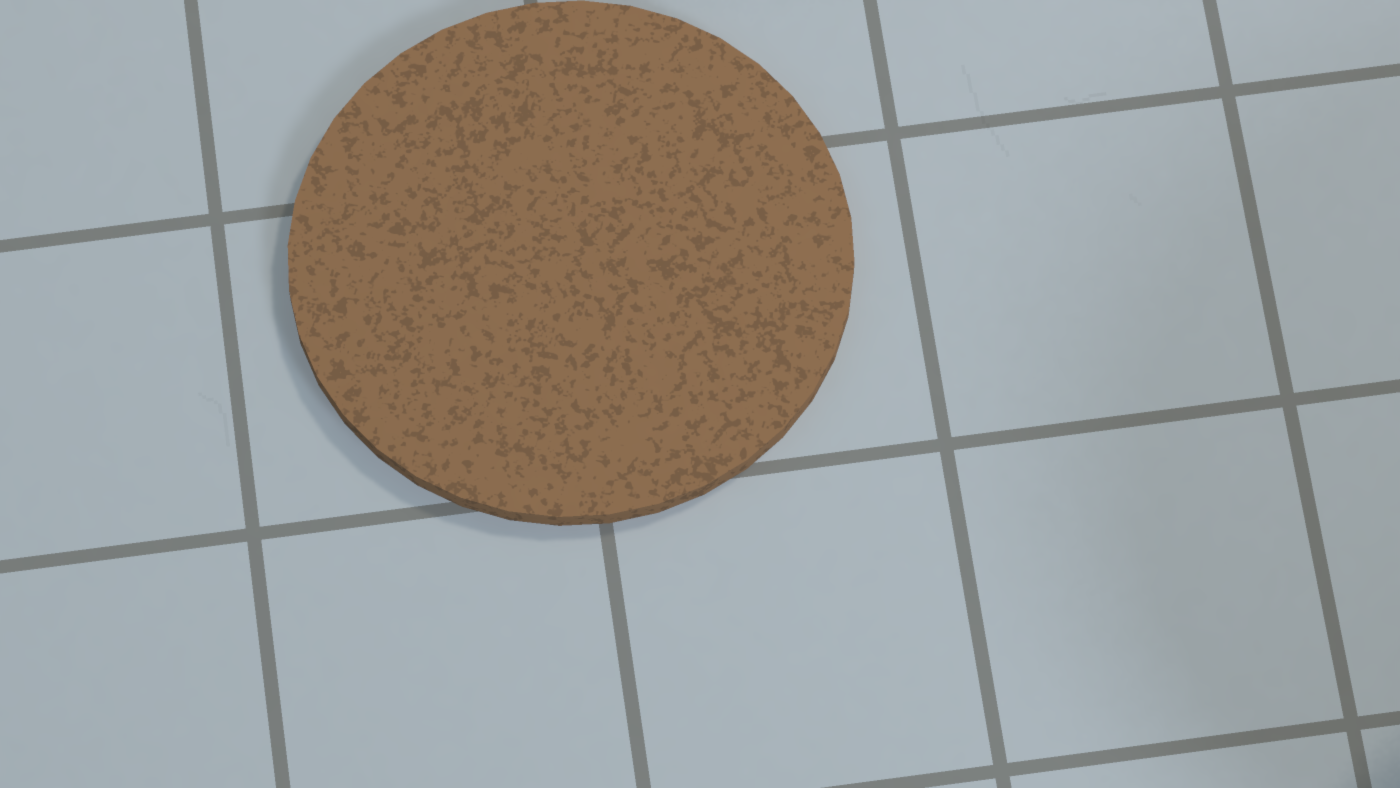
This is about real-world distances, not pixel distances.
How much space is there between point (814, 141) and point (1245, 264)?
0.250 feet

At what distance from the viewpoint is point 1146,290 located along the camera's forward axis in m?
0.95

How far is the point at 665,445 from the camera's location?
0.93 meters

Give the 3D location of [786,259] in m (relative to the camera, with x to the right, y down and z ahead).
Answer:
(0.015, -0.023, 0.945)

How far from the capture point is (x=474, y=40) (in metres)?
0.96

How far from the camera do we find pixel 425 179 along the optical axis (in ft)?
3.12

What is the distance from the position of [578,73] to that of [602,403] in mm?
62

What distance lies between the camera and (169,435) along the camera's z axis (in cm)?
93.7

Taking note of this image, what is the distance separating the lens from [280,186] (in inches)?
37.60

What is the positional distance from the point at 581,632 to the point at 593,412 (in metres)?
0.04

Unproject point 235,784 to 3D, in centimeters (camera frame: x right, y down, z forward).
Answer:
(-7.6, 6.4, 91.3)

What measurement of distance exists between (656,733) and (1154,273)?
0.387 feet

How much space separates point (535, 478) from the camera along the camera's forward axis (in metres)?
0.93

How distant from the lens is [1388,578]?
92.7 centimetres

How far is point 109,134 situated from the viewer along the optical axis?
0.96 m

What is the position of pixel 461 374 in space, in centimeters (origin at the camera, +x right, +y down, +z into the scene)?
(-4.0, -0.3, 93.7)

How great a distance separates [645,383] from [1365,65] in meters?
0.14

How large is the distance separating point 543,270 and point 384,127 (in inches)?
1.51
